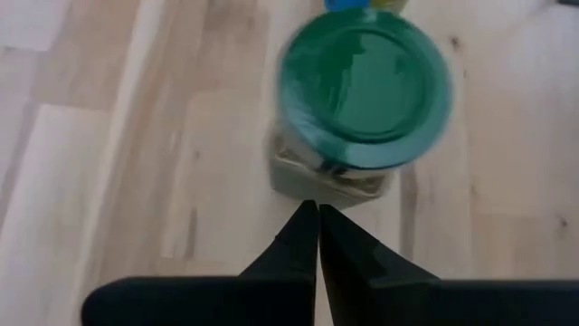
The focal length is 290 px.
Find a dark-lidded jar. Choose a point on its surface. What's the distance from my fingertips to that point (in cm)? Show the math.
Where the fingertips would meet: at (319, 215), depth ≈ 10.9 cm
Dark-lidded jar: at (365, 96), depth ≈ 7.3 cm
Forward = object depth - fingertip depth = 7.3 - 10.9 = -3.6 cm
Right of the fingertips ≈ 0.8 cm
Down from the fingertips ≈ -3.6 cm
Distance = √(forward² + right² + down²) = √((-3.6)² + 0.8² + (-3.6)²) = 5.2 cm
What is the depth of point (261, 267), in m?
0.06
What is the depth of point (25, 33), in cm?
18.6
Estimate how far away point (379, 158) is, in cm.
7.0
